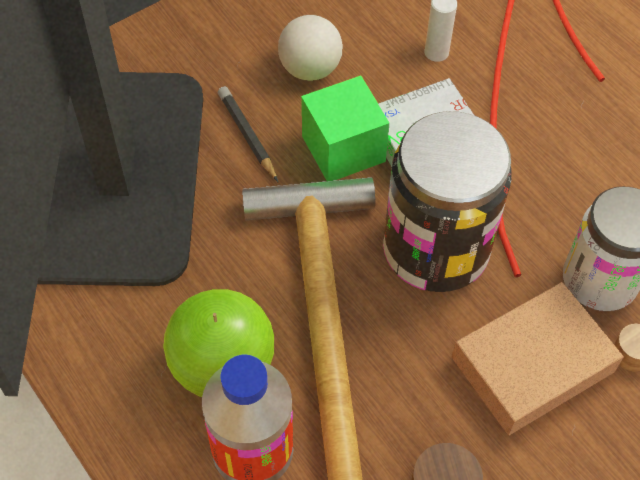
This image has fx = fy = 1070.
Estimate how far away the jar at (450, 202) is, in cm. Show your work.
Physical size ≈ 8.6 cm
Endpoints: (389, 187), (501, 215)
Apparent size = √((501 − 389)² + (215 − 187)²) = 115 px
Depth = focal length × physical size / apparent size = 1070 × 8.6 / 115 = 80.0 cm
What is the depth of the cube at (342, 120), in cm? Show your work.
Physical size ≈ 7.7 cm
Endpoints: (330, 86), (361, 170)
Apparent size = √((361 − 330)² + (170 − 86)²) = 90 px
Depth = focal length × physical size / apparent size = 1070 × 7.7 / 90 = 91.5 cm
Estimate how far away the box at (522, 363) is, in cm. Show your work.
Physical size ≈ 10.7 cm
Endpoints: (477, 391), (594, 321)
Apparent size = √((594 − 477)² + (391 − 321)²) = 136 px
Depth = focal length × physical size / apparent size = 1070 × 10.7 / 136 = 84.2 cm
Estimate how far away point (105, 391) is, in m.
0.828
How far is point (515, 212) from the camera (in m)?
0.918
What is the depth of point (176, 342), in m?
0.778
